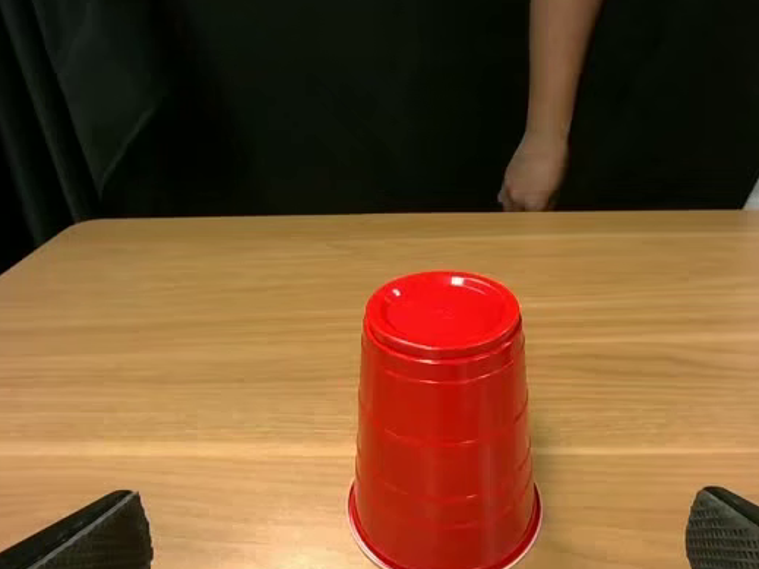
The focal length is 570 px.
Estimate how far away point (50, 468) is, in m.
0.317
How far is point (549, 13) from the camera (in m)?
0.587
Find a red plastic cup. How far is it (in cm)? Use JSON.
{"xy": [445, 505], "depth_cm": 23.5}
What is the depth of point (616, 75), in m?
0.595
